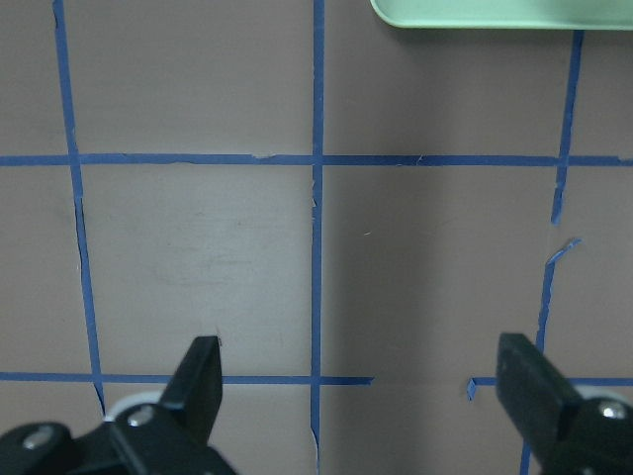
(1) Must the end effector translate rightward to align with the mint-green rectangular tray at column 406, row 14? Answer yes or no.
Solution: Yes.
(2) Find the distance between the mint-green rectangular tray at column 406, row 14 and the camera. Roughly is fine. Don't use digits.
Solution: Sixteen inches.
